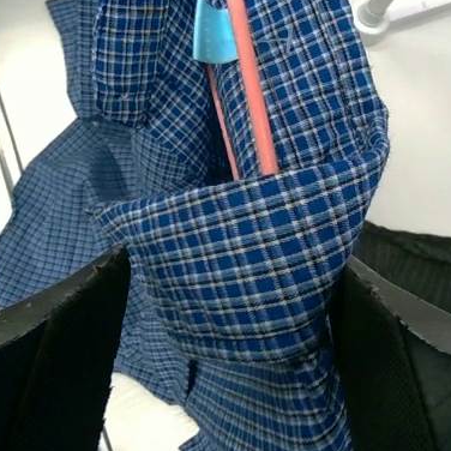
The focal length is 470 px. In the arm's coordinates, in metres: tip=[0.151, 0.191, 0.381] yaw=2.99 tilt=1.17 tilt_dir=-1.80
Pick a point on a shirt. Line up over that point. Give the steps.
Shirt: pixel (248, 246)
Where the gripper would land: (224, 253)
Offset right in the image ≈ 0.002 m
Offset up in the image ≈ -0.002 m
Image right, in the arm's axes = (cos(yaw), sin(yaw)) = (cos(2.99), sin(2.99)) = (-0.989, 0.151)
Image up, in the arm's axes = (-sin(yaw), cos(yaw)) = (-0.151, -0.989)
Move = offset right × image right + offset up × image up = 0.002 × (-0.989, 0.151) + (-0.002) × (-0.151, -0.989) = (-0.002, 0.002) m
New position = tip + move = (0.151, 0.191) + (-0.002, 0.002) = (0.149, 0.193) m
Distance to move = √((-0.002)² + 0.002²) = 0.003 m
Lined up before moving (within 0.02 m)? 0.003 < 0.02, so yes
